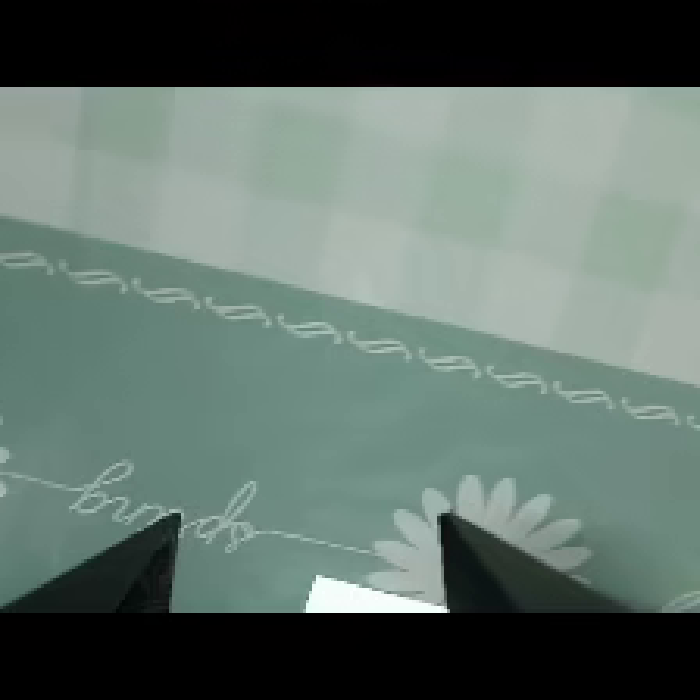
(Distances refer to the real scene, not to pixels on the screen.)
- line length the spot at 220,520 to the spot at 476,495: 0.140 meters
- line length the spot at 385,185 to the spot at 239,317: 0.096 meters
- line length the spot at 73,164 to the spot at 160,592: 0.237 meters
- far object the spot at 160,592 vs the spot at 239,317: the spot at 239,317
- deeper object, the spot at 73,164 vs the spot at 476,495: the spot at 476,495
